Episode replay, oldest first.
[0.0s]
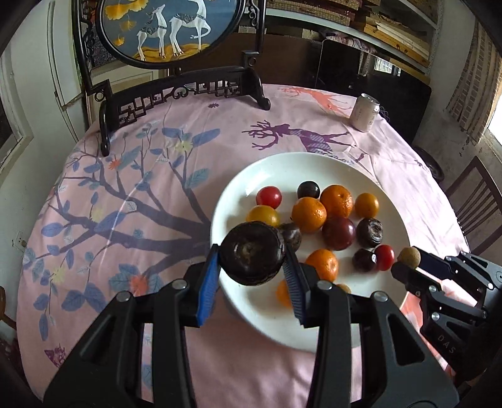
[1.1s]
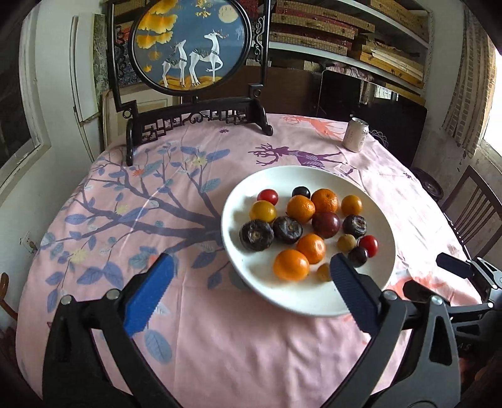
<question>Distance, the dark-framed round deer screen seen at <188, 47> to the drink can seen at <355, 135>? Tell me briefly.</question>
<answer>48.9 centimetres or so.</answer>
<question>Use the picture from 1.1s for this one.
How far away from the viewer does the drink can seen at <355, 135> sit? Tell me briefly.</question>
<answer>46.2 centimetres, roughly.</answer>
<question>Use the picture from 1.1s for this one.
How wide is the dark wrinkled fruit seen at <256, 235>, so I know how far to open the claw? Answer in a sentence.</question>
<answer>I'd put it at 4.0 centimetres.</answer>
